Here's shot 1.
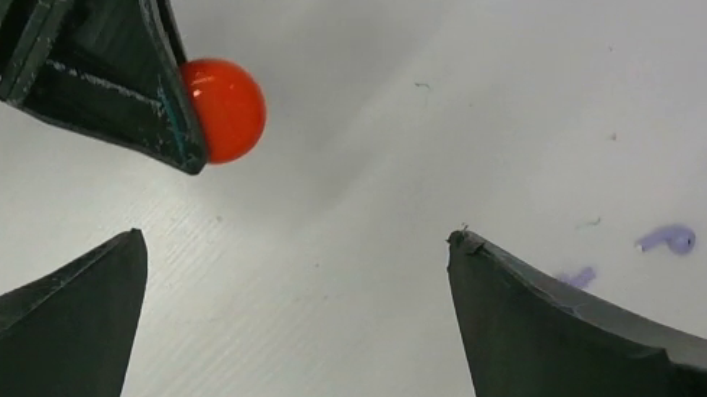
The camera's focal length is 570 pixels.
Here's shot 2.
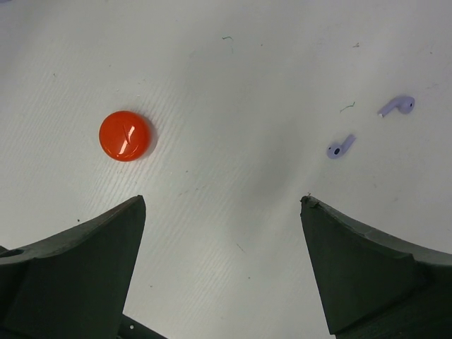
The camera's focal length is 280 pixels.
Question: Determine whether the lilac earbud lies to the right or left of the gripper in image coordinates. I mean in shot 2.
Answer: Right

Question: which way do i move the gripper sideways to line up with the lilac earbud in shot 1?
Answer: Right

